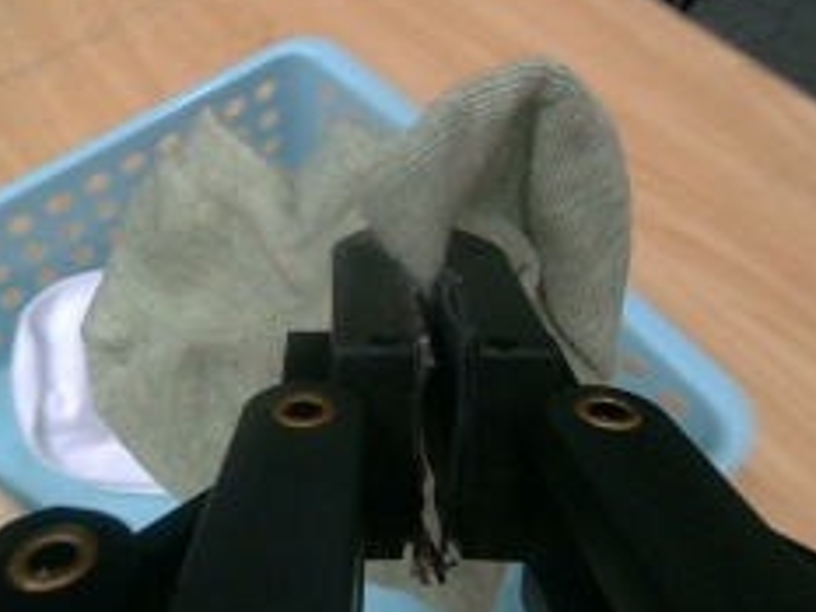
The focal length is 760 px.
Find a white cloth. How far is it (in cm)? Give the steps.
Location: (71, 438)
Opposite edges: (43, 293), (99, 487)
Size in pixels = sqrt((99 - 43)**2 + (487 - 293)**2) = 202 px
Physical size ~ 7.3 cm
Depth = focal length * physical size / size in pixels = 760 * 7.3 / 202 = 27.5 cm
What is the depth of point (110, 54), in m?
0.41
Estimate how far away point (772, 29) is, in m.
1.36
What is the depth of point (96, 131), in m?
0.38
